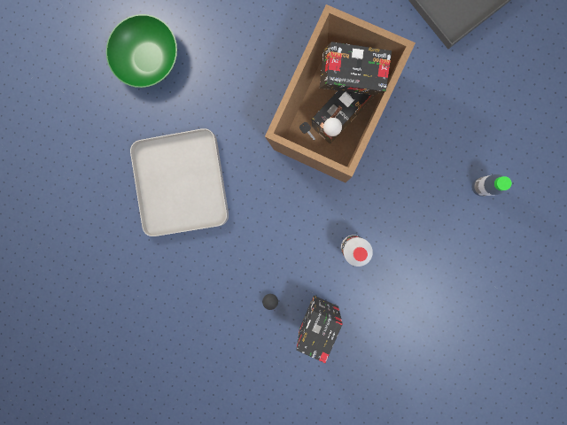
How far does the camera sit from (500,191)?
817mm

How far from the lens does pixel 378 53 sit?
0.743 metres

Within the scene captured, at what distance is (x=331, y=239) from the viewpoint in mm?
939

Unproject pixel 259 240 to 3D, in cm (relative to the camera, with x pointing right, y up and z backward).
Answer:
(-6.2, -7.2, -95.5)

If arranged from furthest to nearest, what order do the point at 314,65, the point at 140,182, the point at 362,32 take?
1. the point at 140,182
2. the point at 314,65
3. the point at 362,32

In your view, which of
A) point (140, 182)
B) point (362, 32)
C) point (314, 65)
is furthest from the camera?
point (140, 182)

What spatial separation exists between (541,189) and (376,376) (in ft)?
2.007

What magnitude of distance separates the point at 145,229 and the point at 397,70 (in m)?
0.708

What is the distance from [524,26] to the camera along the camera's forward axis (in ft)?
2.944

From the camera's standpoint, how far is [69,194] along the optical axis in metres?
0.999

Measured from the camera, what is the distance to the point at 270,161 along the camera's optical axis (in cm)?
95.2

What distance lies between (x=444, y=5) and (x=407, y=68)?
17.4 cm

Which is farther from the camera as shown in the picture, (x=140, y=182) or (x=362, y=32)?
(x=140, y=182)

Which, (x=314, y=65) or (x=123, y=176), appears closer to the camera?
(x=314, y=65)

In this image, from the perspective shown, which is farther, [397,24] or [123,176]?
[123,176]

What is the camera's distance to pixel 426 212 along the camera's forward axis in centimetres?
91.8

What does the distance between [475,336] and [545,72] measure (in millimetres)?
664

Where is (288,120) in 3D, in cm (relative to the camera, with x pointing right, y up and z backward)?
(1.1, 21.6, -88.0)

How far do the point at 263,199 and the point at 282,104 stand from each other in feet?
0.866

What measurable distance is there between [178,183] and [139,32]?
1.318 feet

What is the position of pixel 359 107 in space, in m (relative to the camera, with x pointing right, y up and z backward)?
(0.171, 0.237, -0.842)

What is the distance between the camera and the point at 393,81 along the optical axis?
758mm

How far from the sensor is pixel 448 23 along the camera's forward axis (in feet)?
2.985
